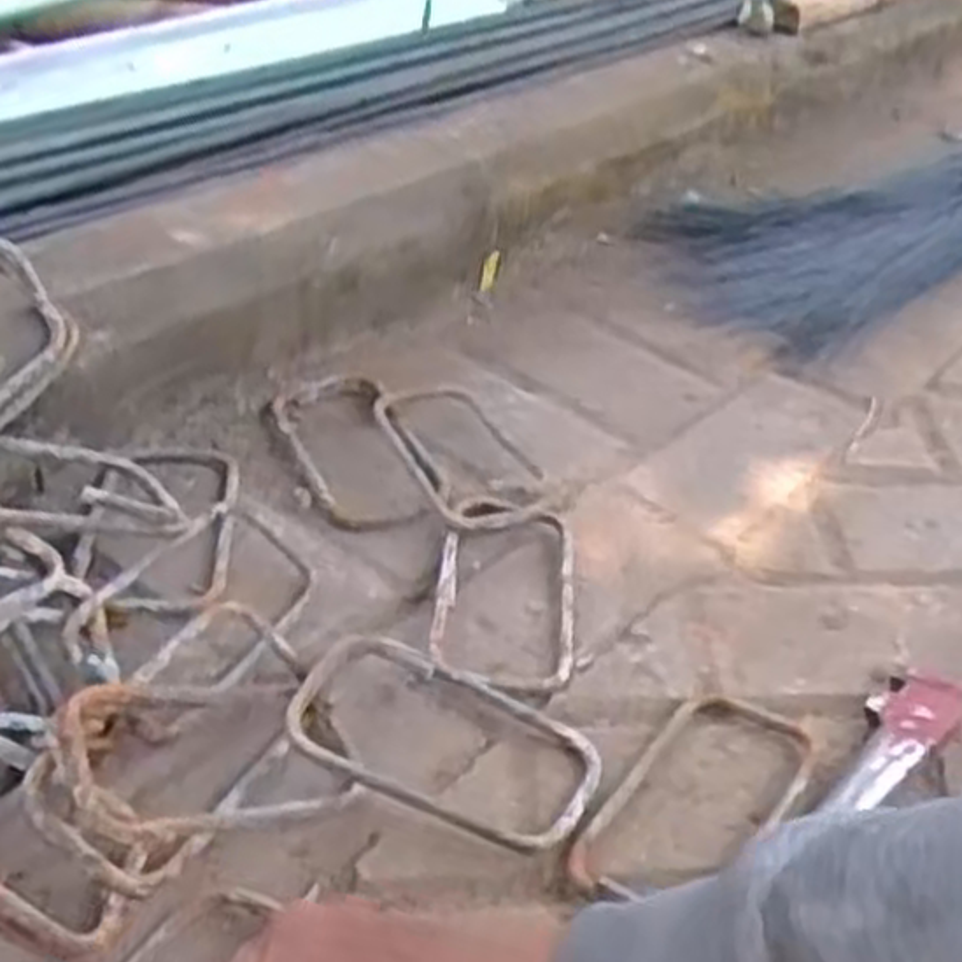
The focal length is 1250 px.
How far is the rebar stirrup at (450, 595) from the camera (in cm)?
70.6
